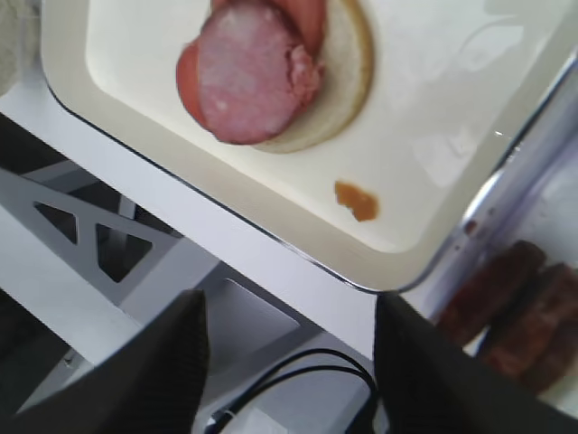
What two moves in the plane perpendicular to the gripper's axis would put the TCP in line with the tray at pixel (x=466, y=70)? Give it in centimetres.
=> Move 7.1 centimetres right and 5.8 centimetres up.
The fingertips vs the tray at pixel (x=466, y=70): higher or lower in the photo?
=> In the photo, the fingertips appear lower than the tray at pixel (x=466, y=70).
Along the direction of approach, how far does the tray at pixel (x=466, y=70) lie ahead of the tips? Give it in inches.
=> 3.4 inches more.
